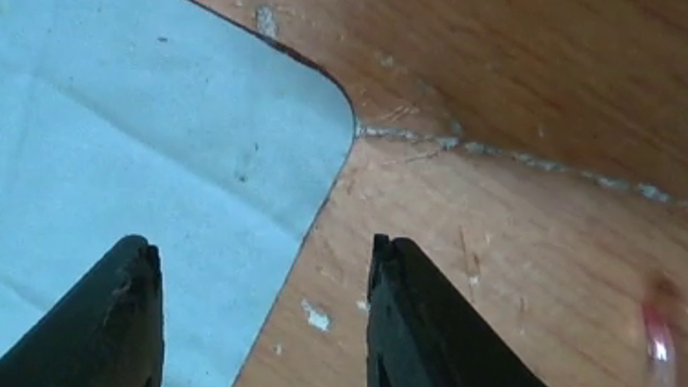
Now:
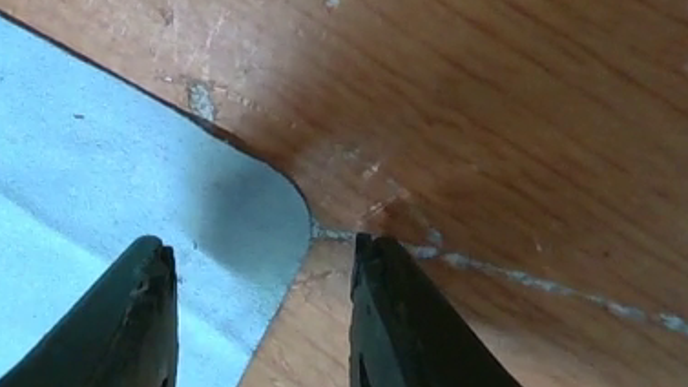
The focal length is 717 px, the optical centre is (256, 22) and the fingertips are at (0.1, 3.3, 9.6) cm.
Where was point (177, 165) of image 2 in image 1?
[244, 77]
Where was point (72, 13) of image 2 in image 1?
out of view
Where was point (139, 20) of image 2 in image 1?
out of view
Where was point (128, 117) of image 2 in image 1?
[205, 38]
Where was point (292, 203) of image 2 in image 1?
[339, 106]
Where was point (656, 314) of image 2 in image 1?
[635, 185]
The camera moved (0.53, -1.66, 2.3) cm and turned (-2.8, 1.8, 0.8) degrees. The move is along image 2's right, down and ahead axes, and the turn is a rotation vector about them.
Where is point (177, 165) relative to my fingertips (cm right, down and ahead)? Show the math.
In image 1: (244, 77)
Lens distortion: small
Corrected for the turn = (244, 77) rotated by (2.8, -1.8, -0.8) degrees = (222, 42)
Shift in y = 42 - 165 = -123 px
Pixels from centre = 42 - 22 = 20 px
Depth = (focal length * move down - pixels from centre * move ahead) / shift = (717 * (-1.66) - 20 * 2.3) / (-123) = (-1190.22 - 46) / (-123) = -1236.22 / (-123) = 10.1 cm
Right of the camera = (x - centre x) * depth / focal length = (177 - 256) * 10.1 / 717 = -1.1 cm
Down from the camera = (y - centre y) * depth / focal length = (165 - 22) * 10.1 / 717 = 2.0 cm
Offset = (right, down, depth) - fingertips = (-1.1, 2.0, 10.1) - (0.1, 3.3, 9.6) = (-1.2, -1.3, 0.5) cm
Between the fingers? maybe
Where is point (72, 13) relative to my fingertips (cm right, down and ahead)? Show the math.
In image 1: out of view, so can't triangulate
Depth: about 10.0 cm
Right of the camera = (x - centre x) * depth / focal length = (72 - 256) * 10.0 / 717 = -2.6 cm
Down from the camera = (y - centre y) * depth / focal length = (13 - 22) * 10.0 / 717 = -0.1 cm
Offset = (right, down, depth) - fingertips = (-2.6, -0.1, 10.0) - (0.1, 3.3, 9.6) = (-2.7, -3.4, 0.4) cm
Between the fingers? no
